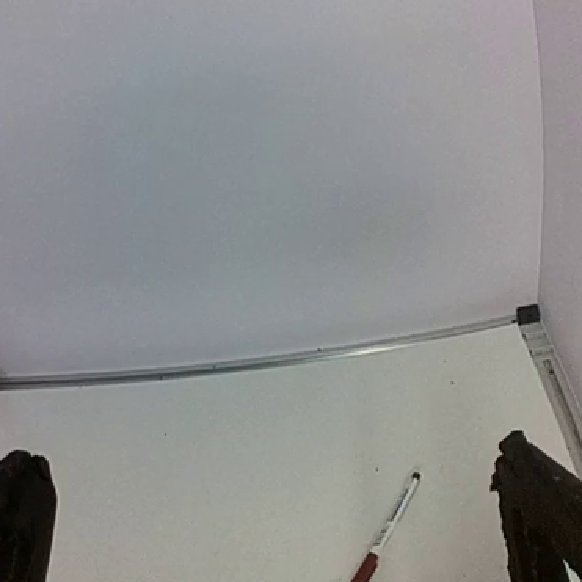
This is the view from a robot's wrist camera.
**Question:** Please say whether the marker near (369,565) lies to the right of the robot's hand.
**Answer:** yes

**Question:** Where along the depth axis is the marker near (369,565), counting from the camera? Tell me briefly.
**Answer:** In this image, the depth of the marker near (369,565) is roughly 0.425 metres.

